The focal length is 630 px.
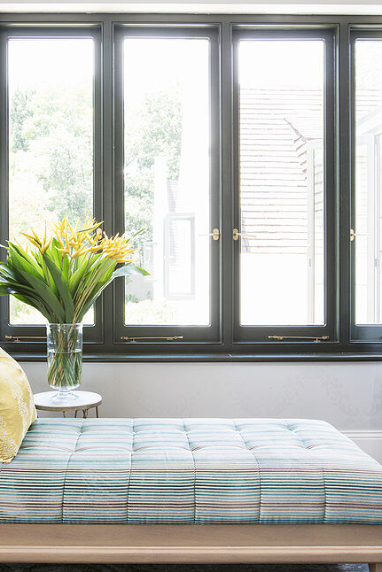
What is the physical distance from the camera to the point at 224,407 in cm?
307

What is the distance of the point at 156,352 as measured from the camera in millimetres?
3112

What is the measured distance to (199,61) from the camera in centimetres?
317

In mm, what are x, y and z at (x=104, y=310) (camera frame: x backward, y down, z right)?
(-3110, 121, -433)

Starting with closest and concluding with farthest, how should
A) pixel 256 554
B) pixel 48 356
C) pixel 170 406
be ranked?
1. pixel 256 554
2. pixel 48 356
3. pixel 170 406

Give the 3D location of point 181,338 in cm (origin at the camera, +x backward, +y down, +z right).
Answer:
(-316, 26, -5)

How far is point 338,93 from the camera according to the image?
322 centimetres

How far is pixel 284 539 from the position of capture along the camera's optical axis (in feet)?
6.05

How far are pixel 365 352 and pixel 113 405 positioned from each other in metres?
1.28

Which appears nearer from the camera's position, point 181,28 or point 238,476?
point 238,476

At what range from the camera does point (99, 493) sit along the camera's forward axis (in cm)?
178

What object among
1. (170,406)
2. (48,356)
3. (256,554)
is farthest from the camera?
(170,406)

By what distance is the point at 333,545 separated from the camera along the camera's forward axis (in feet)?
6.08

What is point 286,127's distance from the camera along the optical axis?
10.6ft

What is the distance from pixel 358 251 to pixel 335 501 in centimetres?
169

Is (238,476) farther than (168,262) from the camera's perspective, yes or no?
No

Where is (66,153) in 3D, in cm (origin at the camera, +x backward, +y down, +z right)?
(-310, -66, -63)

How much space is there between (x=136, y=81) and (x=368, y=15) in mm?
1192

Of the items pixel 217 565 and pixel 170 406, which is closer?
pixel 217 565

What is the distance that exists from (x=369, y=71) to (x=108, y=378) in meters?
2.03

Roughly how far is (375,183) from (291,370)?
1.05 meters

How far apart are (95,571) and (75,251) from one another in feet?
3.82

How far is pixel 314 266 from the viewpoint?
10.7 ft
